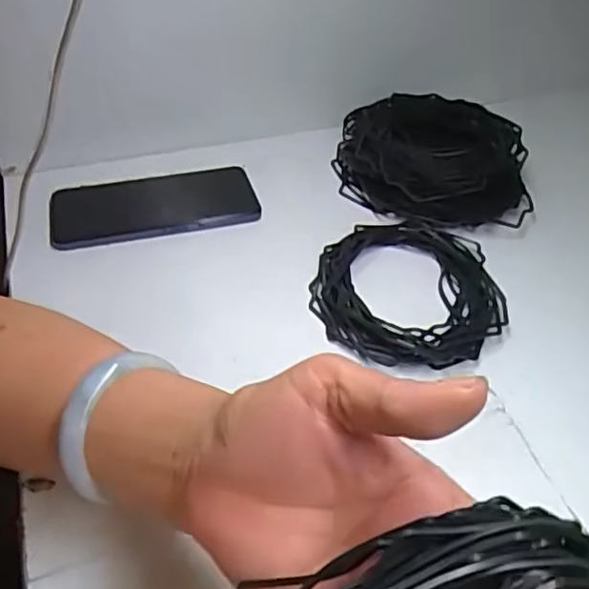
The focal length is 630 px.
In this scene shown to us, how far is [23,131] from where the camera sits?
50.7 cm

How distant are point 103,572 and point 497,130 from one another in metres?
0.453

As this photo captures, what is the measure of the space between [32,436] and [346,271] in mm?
238

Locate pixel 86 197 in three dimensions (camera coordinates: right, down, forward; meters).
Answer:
(-0.174, -0.081, 0.523)

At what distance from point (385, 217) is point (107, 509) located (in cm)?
31.4

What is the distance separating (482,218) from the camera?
50.4 cm

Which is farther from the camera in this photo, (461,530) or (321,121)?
(321,121)

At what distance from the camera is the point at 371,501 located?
21.0 cm

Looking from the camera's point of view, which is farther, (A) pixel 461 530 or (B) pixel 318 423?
(B) pixel 318 423

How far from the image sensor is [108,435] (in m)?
0.270

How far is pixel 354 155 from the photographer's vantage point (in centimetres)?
53.9

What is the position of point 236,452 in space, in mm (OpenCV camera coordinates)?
(-20, 55, 219)

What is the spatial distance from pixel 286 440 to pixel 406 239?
0.311 meters

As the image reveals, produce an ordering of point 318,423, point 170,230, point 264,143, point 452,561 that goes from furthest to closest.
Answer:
point 264,143, point 170,230, point 318,423, point 452,561

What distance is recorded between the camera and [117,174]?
541 mm

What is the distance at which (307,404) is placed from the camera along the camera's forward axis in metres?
0.209

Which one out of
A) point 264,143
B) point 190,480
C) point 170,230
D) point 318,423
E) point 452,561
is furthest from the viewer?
point 264,143

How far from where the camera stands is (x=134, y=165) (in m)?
0.559

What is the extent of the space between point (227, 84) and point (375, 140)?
13.7 centimetres

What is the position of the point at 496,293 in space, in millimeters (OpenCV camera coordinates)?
(147, -1, 461)

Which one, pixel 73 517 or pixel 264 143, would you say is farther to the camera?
pixel 264 143

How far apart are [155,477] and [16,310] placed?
0.479ft

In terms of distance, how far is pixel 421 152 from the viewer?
1.764 ft
